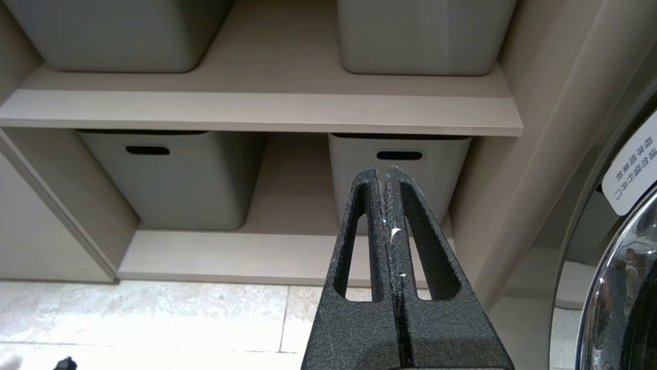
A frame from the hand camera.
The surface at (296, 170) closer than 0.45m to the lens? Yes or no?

no

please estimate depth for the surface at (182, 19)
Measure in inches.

22.6in

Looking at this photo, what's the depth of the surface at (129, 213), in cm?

90.5cm

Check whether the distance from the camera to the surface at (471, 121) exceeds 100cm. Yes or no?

no

